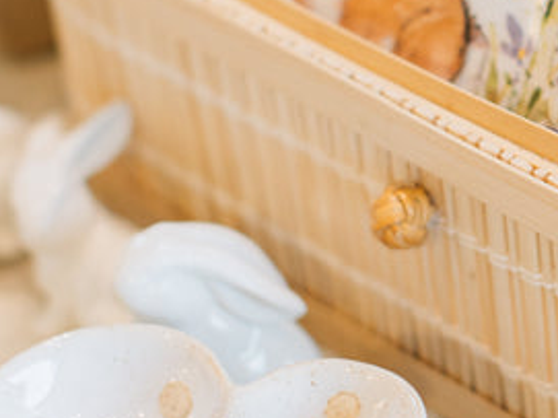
Guess how far the white rabbit statue near 73,217 is from the lens.
A) 52.1 inches B) 89.1 inches C) 30.4 inches D) 17.8 inches
=> C) 30.4 inches
